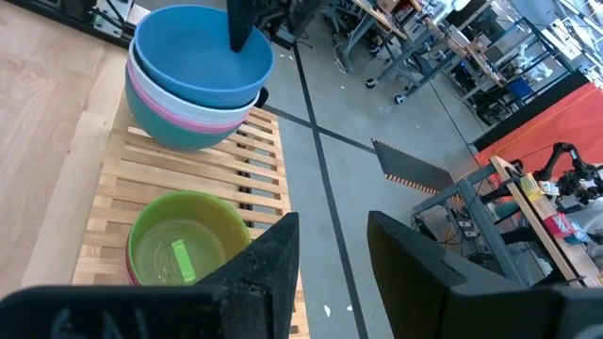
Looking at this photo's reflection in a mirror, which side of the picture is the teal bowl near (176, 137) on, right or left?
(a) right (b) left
a

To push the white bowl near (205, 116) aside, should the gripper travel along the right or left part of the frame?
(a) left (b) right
a

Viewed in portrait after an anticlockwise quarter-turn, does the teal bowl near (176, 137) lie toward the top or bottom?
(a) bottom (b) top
a

